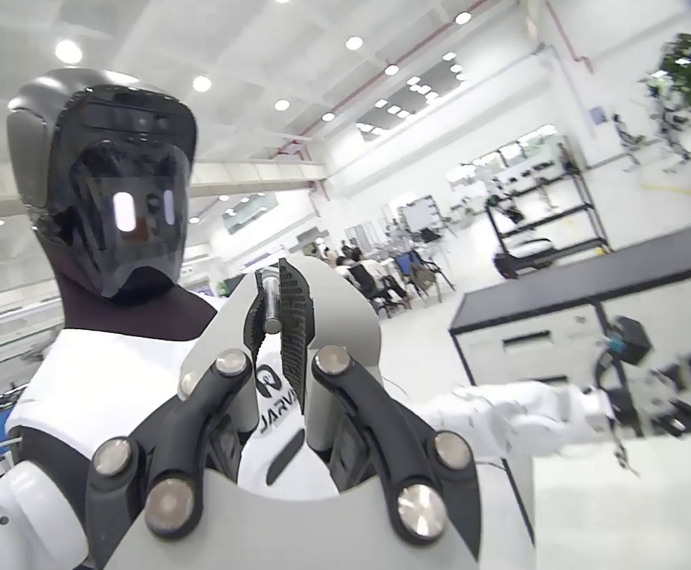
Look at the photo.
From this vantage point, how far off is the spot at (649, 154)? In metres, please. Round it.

4.95 metres

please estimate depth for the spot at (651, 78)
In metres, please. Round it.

4.67 metres

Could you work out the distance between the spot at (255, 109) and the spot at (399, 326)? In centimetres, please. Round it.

437 centimetres

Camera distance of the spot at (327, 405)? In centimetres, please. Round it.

9 centimetres

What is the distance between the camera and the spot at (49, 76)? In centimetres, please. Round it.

25 centimetres

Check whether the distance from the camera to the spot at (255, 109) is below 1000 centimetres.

yes

